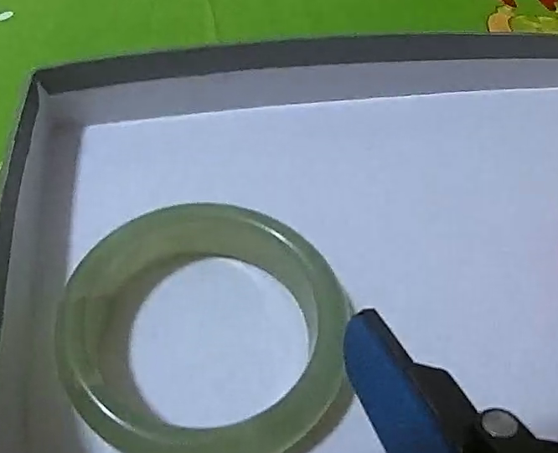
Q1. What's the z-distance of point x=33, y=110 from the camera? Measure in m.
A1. 0.166

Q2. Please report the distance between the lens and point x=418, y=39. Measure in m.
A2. 0.202

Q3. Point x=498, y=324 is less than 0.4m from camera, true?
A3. yes

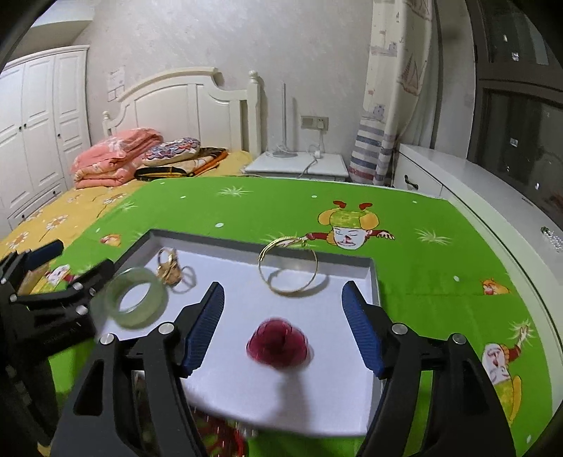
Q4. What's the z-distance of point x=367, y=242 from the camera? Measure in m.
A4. 0.291

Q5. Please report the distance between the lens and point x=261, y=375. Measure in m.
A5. 0.144

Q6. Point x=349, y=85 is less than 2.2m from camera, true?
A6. yes

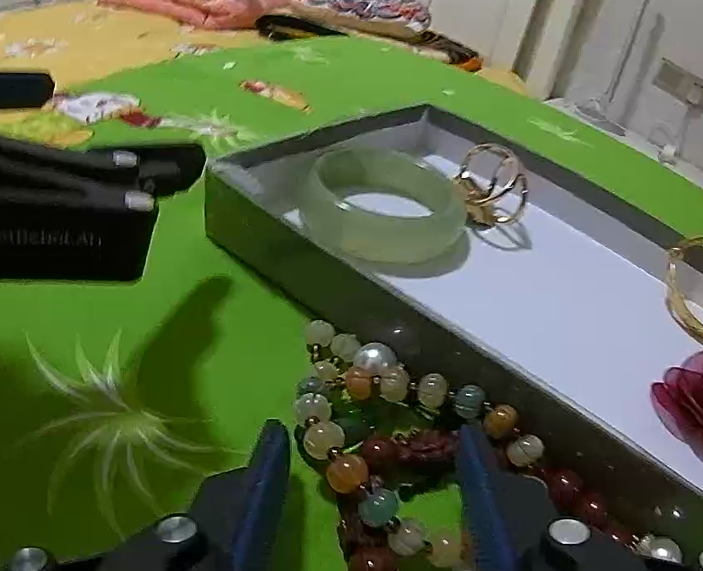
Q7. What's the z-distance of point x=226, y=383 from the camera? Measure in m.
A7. 0.151

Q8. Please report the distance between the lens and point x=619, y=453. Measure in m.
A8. 0.119

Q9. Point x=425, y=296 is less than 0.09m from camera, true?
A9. no

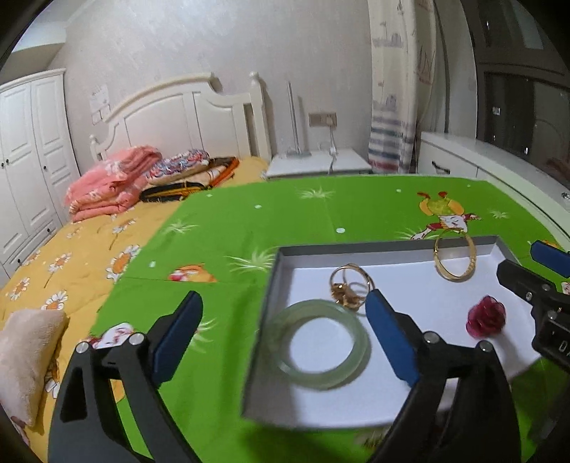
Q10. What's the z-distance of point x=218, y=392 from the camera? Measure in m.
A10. 0.135

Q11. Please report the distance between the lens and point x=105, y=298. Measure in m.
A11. 0.449

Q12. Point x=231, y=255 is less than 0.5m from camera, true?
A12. yes

